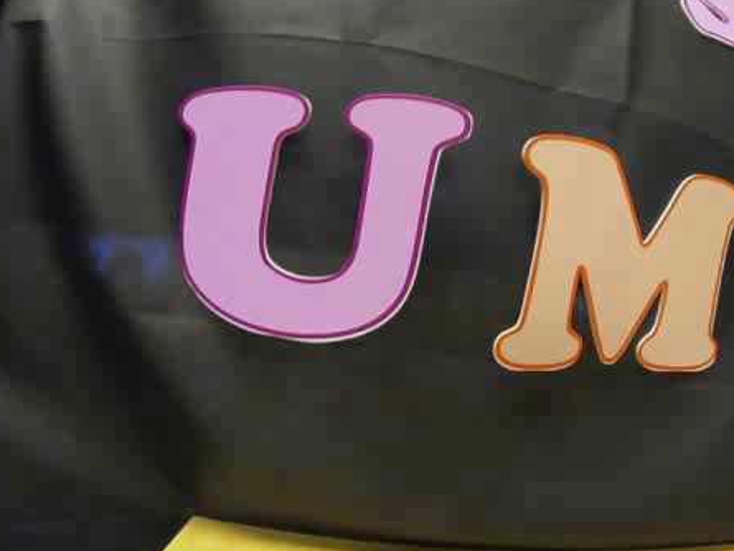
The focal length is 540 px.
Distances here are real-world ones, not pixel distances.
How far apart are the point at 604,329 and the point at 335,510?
40.8 centimetres

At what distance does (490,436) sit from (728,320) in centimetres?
35.3

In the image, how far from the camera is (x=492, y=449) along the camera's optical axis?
56.6cm

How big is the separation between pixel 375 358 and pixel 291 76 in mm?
366

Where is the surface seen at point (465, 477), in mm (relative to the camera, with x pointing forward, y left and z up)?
(570, -112, -269)

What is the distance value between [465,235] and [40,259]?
511 mm

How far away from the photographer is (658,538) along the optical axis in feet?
1.808

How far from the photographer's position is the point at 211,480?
1.956 feet

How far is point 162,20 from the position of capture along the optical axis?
53.7 cm

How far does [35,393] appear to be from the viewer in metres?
0.600

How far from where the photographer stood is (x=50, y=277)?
573 millimetres

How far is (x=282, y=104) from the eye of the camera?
1.785 ft

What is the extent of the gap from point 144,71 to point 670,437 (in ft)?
2.676

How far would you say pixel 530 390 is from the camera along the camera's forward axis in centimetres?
56.2

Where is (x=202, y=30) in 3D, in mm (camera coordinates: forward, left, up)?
(539, 202, 329)

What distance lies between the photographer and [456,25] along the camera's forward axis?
537 mm

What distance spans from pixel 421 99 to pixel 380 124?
2.12 inches

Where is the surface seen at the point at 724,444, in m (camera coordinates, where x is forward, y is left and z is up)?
(0.548, -0.472, -0.242)
